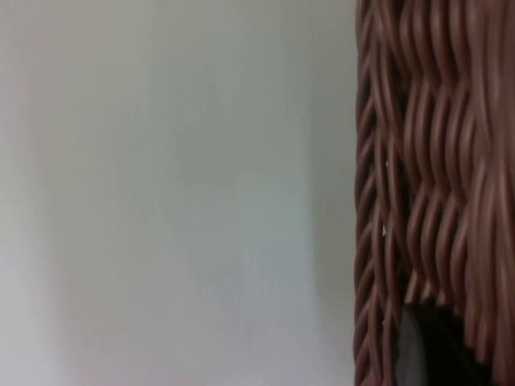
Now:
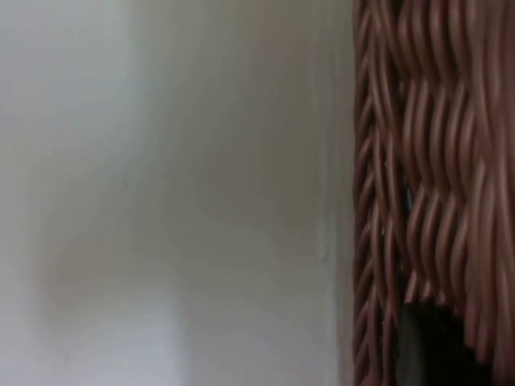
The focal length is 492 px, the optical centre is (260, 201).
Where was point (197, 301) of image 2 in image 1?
[239, 111]
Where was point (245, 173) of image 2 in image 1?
[262, 42]
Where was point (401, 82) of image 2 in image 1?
moved
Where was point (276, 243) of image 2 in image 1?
[282, 85]
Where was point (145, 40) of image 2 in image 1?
out of view
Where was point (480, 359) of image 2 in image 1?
on the gripper
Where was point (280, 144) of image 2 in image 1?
[281, 27]
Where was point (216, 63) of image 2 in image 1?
out of view
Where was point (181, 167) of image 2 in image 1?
[227, 36]
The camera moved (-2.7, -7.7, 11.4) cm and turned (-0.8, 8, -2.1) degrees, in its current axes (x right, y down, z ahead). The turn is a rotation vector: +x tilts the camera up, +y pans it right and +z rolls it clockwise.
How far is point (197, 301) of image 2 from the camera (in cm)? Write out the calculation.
Same point in image 1: (239, 111)
Lens distortion: small
Corrected for the turn = (239, 111) rotated by (0.8, -8, 2.1) degrees = (173, 100)
Disparity in y = 100 - 301 = -201 px
Pixels from centre = 100 - 201 = -101 px
Depth = (focal length × move down - pixels from centre × move ahead) / disparity = (492 × (-7.7) - (-101) × 11.4) / (-201) = (-3788.4 - (-1151.4)) / (-201) = -2637 / (-201) = 13.1 cm
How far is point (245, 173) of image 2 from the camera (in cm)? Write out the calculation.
Same point in image 1: (262, 42)
Lens distortion: small
Corrected for the turn = (262, 42) rotated by (0.8, -8, 2.1) degrees = (199, 32)
Disparity in y = 32 - 173 = -141 px
Pixels from centre = 32 - 201 = -169 px
Depth = (focal length × move down - pixels from centre × move ahead) / disparity = (492 × (-7.7) - (-169) × 11.4) / (-141) = (-3788.4 - (-1926.6)) / (-141) = -1861.8 / (-141) = 13.2 cm
